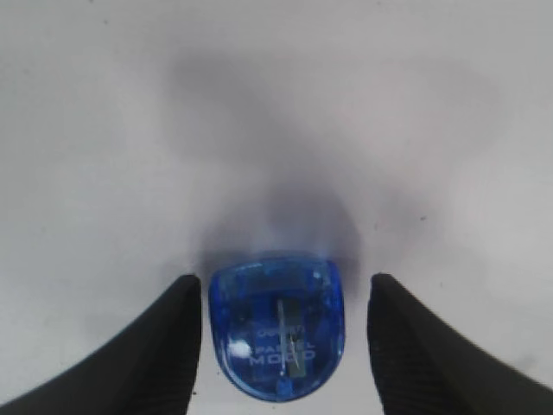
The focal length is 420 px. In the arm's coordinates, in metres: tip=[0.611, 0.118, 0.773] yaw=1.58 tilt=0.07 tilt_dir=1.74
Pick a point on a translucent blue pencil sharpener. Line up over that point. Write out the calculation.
Translucent blue pencil sharpener: at (275, 307)
Spot straight below the gripper: (285, 304)
Error right in the picture ≈ -0.003 m
Error up in the picture ≈ 0.007 m
Picture right, in the arm's axes = (cos(yaw), sin(yaw)) = (cos(1.58), sin(1.58)) = (-0.009, 1.000)
Picture up, in the arm's axes = (-sin(yaw), cos(yaw)) = (-1.000, -0.009)
Move = error right × picture right + error up × picture up = -0.003 × (-0.009, 1.000) + 0.007 × (-1.000, -0.009) = (-0.007, -0.003) m
New position = tip + move = (0.611, 0.118) + (-0.007, -0.003) = (0.604, 0.115) m
Length of the move = √((-0.007)² + (-0.003)²) = 0.008 m
Lined up before the move (within 0.02 m)? 0.008 < 0.02, so yes
